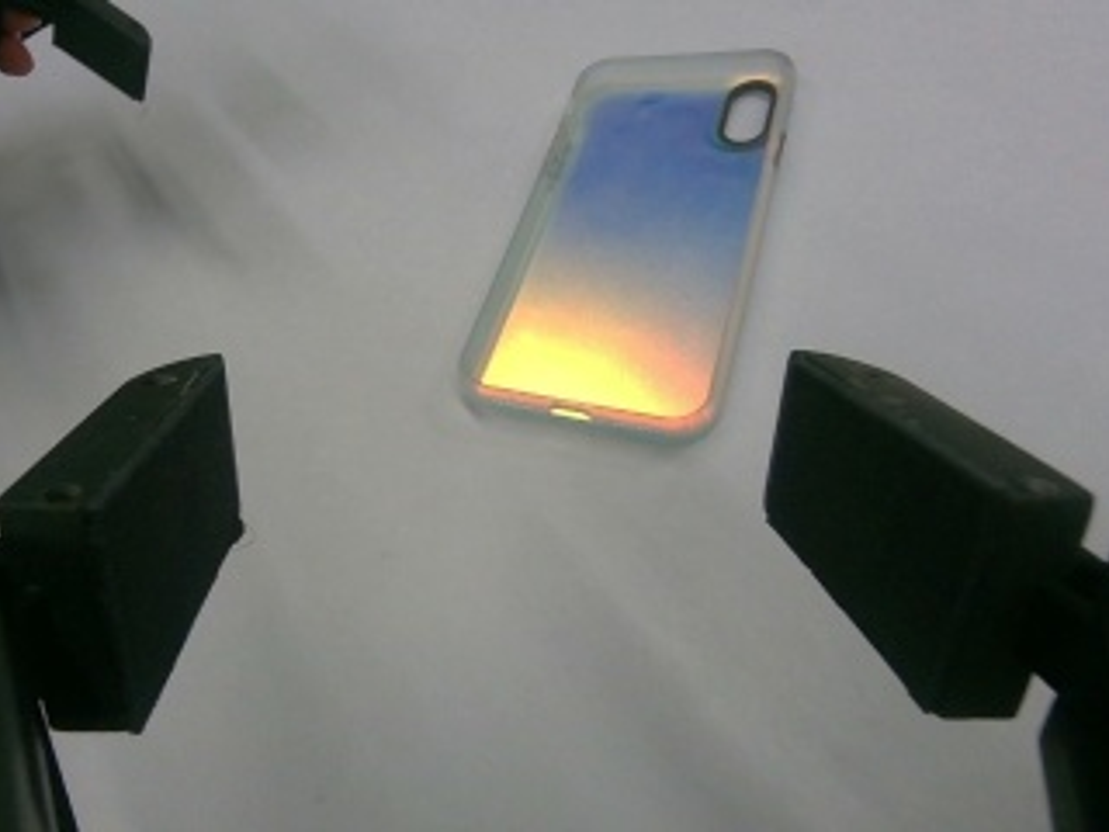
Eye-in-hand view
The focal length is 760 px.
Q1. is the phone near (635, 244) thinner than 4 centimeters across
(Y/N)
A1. N

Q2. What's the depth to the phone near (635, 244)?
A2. 24 centimeters

